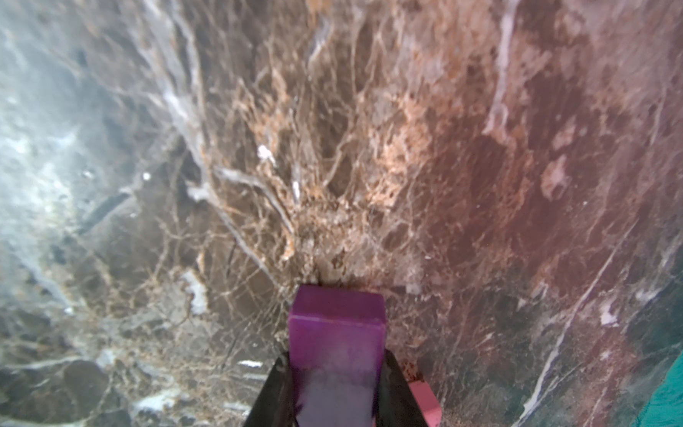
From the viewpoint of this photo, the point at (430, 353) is 122 mm away.
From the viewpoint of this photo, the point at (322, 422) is 90 mm away.
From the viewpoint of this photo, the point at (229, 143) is 66 mm away.
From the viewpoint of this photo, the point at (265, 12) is 58 mm away.
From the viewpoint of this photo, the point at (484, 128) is 84 mm away.
